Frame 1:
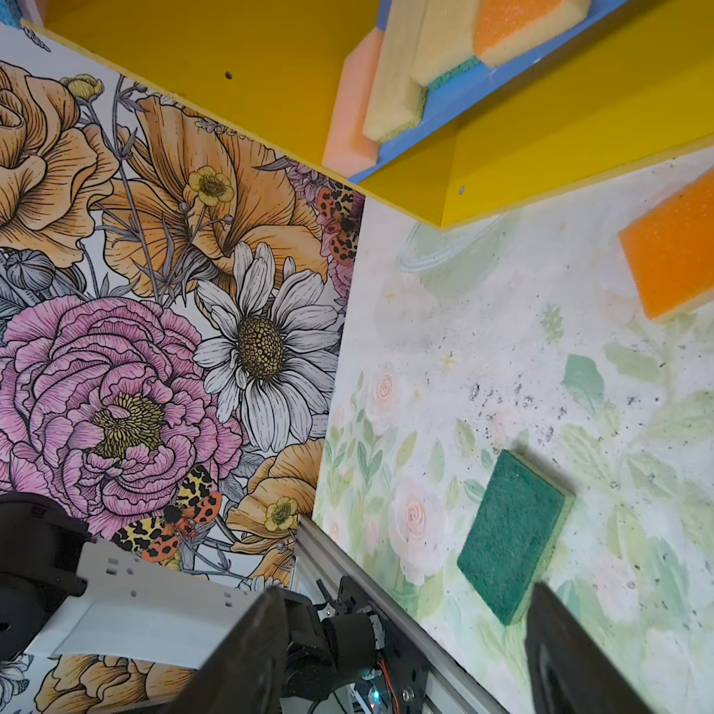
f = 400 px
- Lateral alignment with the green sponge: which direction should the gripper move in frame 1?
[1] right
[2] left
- [1] right
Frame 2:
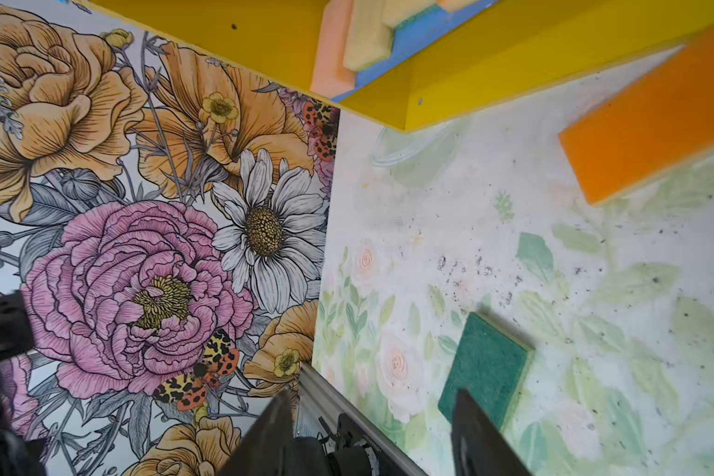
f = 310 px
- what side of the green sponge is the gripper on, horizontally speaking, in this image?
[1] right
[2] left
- [2] left
